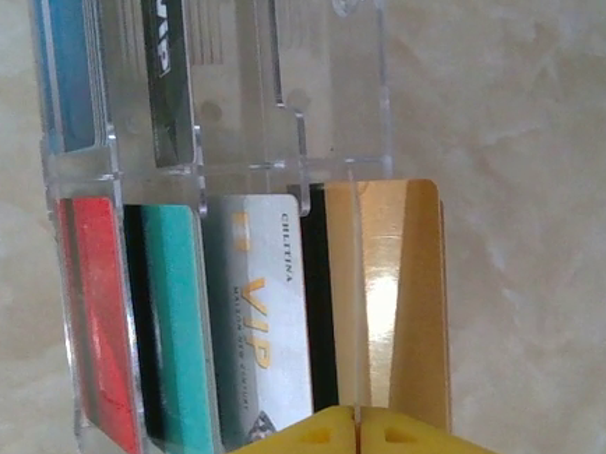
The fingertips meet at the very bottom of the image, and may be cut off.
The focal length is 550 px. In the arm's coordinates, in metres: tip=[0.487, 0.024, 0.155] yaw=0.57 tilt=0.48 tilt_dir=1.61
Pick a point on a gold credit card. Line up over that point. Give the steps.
Gold credit card: pixel (393, 294)
Where the gripper would land: (301, 355)
Error right in the picture ≈ 0.020 m
Error up in the picture ≈ 0.018 m
Picture right, in the arm's axes = (cos(yaw), sin(yaw)) = (cos(0.57), sin(0.57)) = (0.842, 0.540)
Picture up, in the arm's axes = (-sin(yaw), cos(yaw)) = (-0.540, 0.842)
Move = error right * picture right + error up * picture up = 0.020 * (0.842, 0.540) + 0.018 * (-0.540, 0.842) = (0.007, 0.026) m
New position = tip + move = (0.487, 0.024) + (0.007, 0.026) = (0.494, 0.050) m
Length of the move = sqrt(0.007^2 + 0.026^2) = 0.027 m
Lined up before the move (within 0.02 m)? 0.027 >= 0.02, so no
